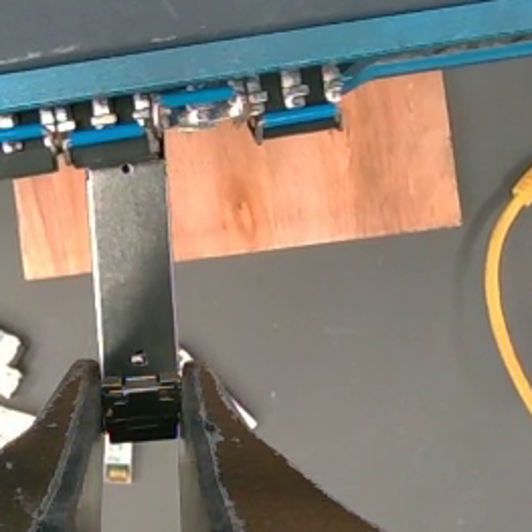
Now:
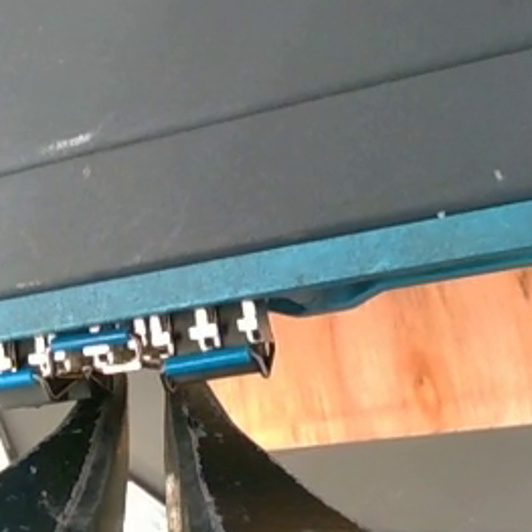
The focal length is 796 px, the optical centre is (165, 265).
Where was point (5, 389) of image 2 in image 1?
[110, 142]
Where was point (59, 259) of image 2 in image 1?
[194, 17]
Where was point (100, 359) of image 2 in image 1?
[198, 114]
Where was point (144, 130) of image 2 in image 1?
out of view
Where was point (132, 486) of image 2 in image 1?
out of view
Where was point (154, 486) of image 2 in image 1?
out of view
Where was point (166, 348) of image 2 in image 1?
[263, 105]
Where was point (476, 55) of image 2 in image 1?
out of view
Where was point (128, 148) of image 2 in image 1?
out of view
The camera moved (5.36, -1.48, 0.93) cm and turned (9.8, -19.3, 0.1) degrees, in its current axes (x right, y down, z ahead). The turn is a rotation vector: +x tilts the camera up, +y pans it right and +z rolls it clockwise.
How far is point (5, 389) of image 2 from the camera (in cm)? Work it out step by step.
In image 1: (110, 142)
Lens distortion: small
Corrected for the turn = (110, 142) rotated by (-9.8, 19.3, -0.1) degrees = (383, 278)
Shift in x = 383 - 5 = 378 px
Pixels from centre = 383 - 165 = 218 px
Depth = (focal length * move right - pixels from centre * move ahead) / shift = (796 * 5.36 - 218 * 0.93) / 378 = (4266.56 - 202.74) / 378 = 4063.82 / 378 = 10.8 cm
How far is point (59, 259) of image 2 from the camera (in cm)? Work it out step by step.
In image 1: (194, 17)
Lens distortion: small
Corrected for the turn = (194, 17) rotated by (-9.8, 19.3, -0.1) degrees = (470, 149)
Shift in x = 470 - 59 = 411 px
Pixels from centre = 470 - 165 = 305 px
Depth = (focal length * move right - pixels from centre * move ahead) / shift = (796 * 5.36 - 305 * 0.93) / 411 = (4266.56 - 283.65) / 411 = 3982.91 / 411 = 9.7 cm
